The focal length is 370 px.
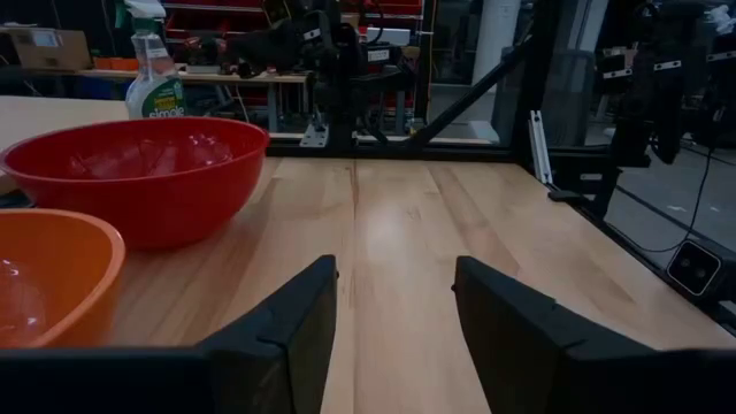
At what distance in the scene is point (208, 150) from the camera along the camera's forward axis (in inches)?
20.39

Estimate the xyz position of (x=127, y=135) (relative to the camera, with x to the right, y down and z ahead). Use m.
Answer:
(-0.329, -0.102, 0.499)

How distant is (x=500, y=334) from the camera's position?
0.261ft

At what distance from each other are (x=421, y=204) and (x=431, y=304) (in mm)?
229

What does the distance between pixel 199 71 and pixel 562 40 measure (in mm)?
3167

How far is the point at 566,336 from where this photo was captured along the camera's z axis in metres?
0.06

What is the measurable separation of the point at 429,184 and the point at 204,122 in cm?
36.3

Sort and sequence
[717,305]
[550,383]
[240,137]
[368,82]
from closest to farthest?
[550,383], [717,305], [240,137], [368,82]

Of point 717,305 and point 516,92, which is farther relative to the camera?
point 516,92

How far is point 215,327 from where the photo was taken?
0.32 metres

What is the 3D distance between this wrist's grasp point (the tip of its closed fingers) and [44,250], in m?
0.27

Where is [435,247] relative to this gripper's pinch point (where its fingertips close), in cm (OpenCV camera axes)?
(6.8, 2.6, 34.0)

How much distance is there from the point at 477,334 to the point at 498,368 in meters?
0.01

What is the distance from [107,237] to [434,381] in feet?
0.79

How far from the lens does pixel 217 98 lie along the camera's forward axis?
3767mm

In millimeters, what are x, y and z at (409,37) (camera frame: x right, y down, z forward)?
(289, -1273, 2725)

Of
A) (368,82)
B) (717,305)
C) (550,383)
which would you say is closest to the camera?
(550,383)

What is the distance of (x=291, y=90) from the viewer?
11.374 ft

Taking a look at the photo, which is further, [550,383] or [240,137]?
[240,137]

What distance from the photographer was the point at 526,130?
0.74 m

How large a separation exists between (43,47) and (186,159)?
338.9cm

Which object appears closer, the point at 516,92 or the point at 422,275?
the point at 422,275

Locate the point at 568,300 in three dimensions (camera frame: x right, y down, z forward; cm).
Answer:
(19.6, 8.9, 36.7)

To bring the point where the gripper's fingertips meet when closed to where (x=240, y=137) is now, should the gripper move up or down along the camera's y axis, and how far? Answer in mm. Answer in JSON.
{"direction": "up", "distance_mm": 117}

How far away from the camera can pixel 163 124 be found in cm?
51.9

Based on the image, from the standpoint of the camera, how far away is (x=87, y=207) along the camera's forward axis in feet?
1.07

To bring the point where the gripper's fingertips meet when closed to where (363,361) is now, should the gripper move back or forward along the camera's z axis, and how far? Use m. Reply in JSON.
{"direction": "forward", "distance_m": 0.179}
